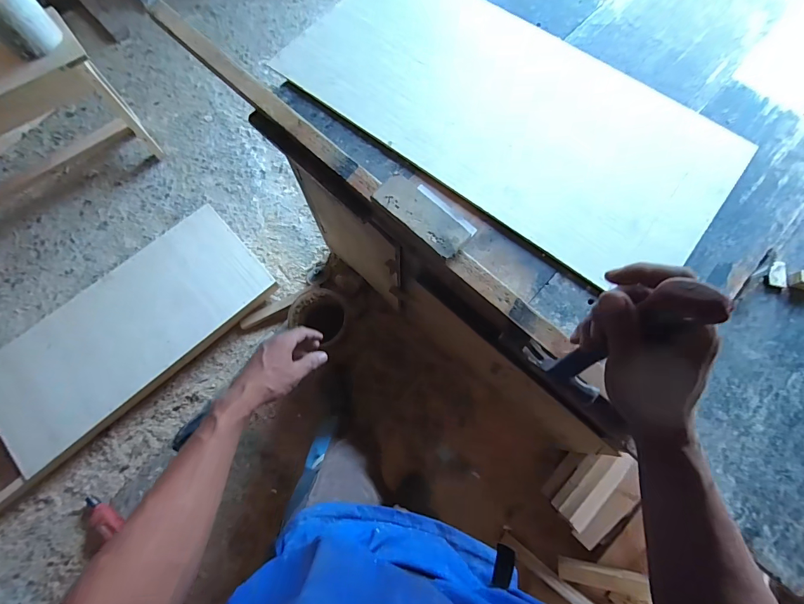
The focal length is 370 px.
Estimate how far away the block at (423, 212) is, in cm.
71.1
